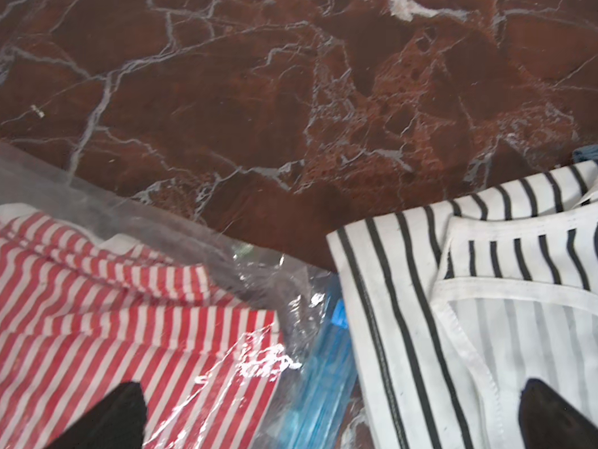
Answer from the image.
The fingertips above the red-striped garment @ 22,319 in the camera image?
No.

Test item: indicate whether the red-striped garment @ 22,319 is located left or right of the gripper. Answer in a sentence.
For alignment with the red-striped garment @ 22,319, the direction of travel is left.

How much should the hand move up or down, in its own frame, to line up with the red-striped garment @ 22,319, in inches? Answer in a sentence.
The up/down move of the end effector in its own frame that lines it up with the red-striped garment @ 22,319 is 2.7 inches down.

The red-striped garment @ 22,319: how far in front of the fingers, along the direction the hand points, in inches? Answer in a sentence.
The red-striped garment @ 22,319 lies ahead of the gripper tips, along the gripper axis, by 3.7 inches.

